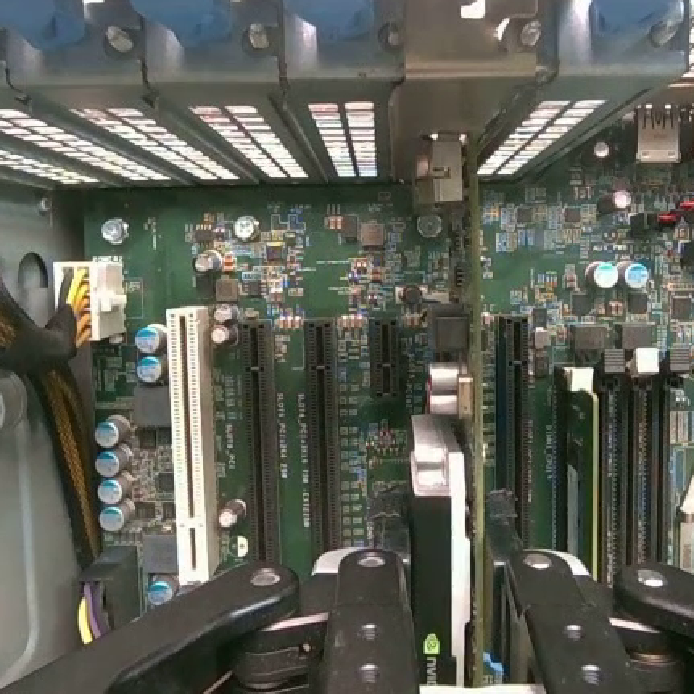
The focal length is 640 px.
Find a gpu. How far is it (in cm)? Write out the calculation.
Position in the image: (438, 525)
Edges: (410, 549), (468, 548)
Apparent size = √((468 − 410)² + (549 − 548)²) = 58 px
Physical size ≈ 1.2 cm
Distance = focal length × physical size ÷ apparent size = 640 × 1.2 ÷ 58 = 13.2 cm
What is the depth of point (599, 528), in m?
0.21
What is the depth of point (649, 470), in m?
0.21
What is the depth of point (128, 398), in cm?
20.5
